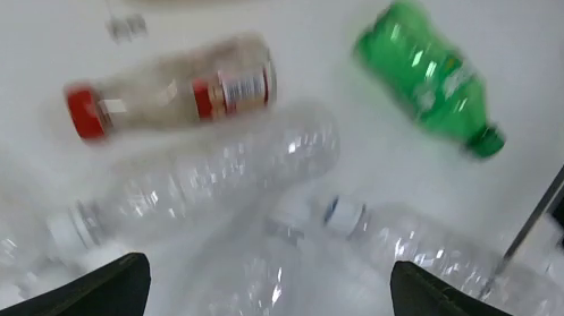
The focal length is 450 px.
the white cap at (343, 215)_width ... 0.028 m
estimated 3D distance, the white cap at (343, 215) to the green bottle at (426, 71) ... 0.144 m
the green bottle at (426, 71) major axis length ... 0.158 m
